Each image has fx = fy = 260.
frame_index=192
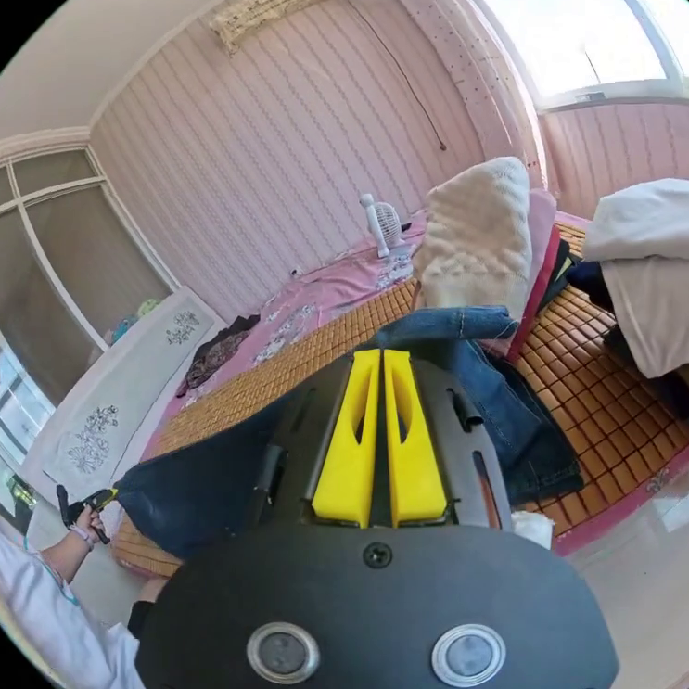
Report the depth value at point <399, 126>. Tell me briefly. Somewhere near 1.421 m.
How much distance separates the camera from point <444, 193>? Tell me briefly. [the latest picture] Roughly 0.435 m from the viewpoint.
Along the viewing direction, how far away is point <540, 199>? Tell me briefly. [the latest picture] Roughly 0.337 m from the viewpoint.
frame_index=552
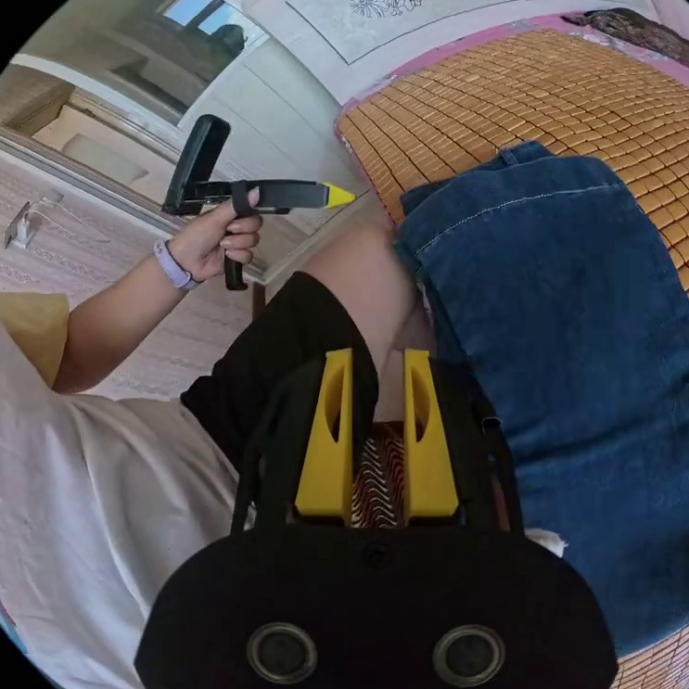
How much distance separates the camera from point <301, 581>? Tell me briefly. It's roughly 0.039 m from the lens.
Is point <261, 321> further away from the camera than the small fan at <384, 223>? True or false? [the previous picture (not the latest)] True.
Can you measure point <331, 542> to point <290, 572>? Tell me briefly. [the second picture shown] Just about 0.011 m.
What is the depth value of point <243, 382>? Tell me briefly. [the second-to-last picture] The camera is 1.065 m from point <243, 382>.
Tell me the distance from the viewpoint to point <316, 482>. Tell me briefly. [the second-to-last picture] It's about 0.065 m away.
